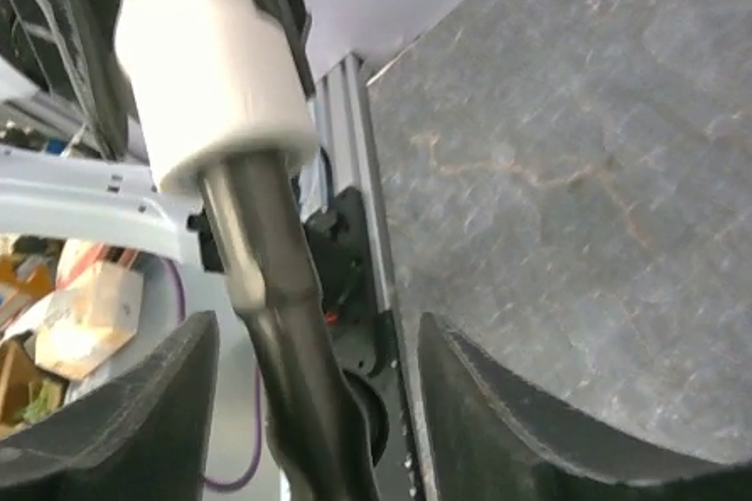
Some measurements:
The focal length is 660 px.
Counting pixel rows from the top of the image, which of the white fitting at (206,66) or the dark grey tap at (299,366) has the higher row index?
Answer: the dark grey tap
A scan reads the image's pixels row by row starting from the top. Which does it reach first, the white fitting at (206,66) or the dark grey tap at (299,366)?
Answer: the white fitting
